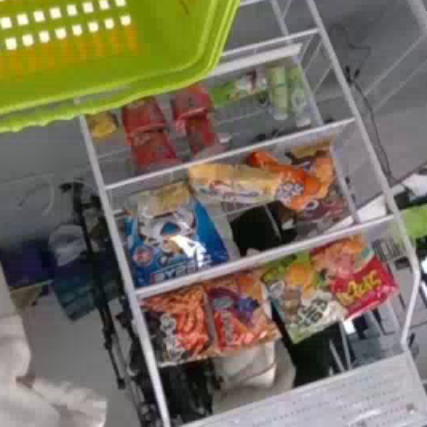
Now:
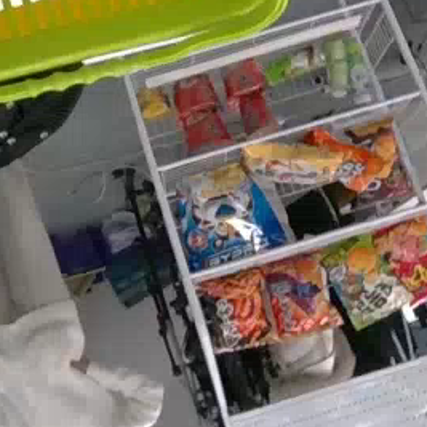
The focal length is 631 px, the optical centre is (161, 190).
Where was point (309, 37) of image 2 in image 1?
[253, 63]
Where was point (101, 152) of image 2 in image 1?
[49, 165]
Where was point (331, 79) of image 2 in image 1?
[273, 102]
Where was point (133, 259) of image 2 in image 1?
[79, 273]
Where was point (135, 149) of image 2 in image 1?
[83, 164]
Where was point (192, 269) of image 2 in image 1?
[137, 285]
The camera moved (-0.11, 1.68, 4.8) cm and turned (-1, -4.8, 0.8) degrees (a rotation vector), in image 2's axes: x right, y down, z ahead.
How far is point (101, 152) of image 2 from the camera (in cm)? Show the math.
Match in image 1: (49, 165)
Lens distortion: small
Without the rotation = (49, 165) rotated by (1, 4.8, -0.8) degrees = (102, 155)
Parallax in y = 155 − 152 = 3 px, too small to triangulate
Depth ≈ 317.2 cm
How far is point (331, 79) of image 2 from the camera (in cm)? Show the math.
Match in image 1: (273, 102)
Lens distortion: small
Without the rotation = (273, 102) rotated by (1, 4.8, -0.8) degrees = (328, 87)
Parallax in y = 87 − 79 = 8 px, too small to triangulate
Depth ≈ 177.3 cm
